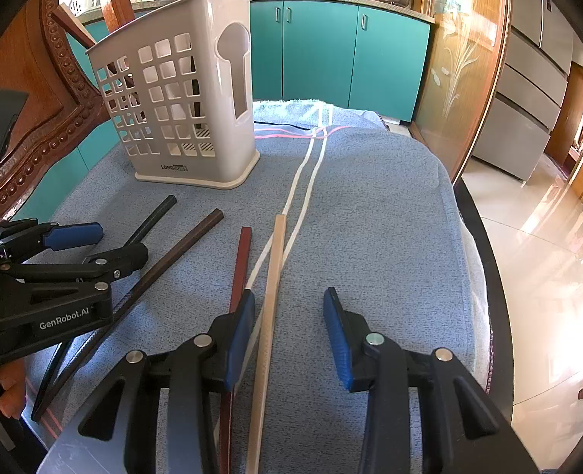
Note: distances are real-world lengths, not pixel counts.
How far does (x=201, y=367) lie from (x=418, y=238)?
154mm

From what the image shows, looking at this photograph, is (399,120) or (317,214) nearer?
(317,214)

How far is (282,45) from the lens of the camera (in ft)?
3.475

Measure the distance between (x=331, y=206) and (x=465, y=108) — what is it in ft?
3.074

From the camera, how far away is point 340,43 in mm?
992

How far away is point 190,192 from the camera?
0.631ft

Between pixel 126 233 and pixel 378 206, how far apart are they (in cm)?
20.6

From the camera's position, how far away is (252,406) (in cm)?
9.3

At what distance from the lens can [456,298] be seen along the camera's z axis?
123 millimetres

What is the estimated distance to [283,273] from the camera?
142 millimetres

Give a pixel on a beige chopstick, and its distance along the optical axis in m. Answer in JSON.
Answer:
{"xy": [272, 295], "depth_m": 0.131}

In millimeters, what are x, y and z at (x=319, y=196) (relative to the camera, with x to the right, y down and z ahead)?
(22, -31, 182)

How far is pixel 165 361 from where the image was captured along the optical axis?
0.221 feet

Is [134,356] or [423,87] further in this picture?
[423,87]

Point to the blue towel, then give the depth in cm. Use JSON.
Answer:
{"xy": [369, 218], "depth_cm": 16.6}

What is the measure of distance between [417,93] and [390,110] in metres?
0.224

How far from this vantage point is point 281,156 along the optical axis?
21.9cm

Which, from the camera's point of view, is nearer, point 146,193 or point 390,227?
point 390,227

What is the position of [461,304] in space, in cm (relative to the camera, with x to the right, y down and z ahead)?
(11.1, 4.4, 12.0)
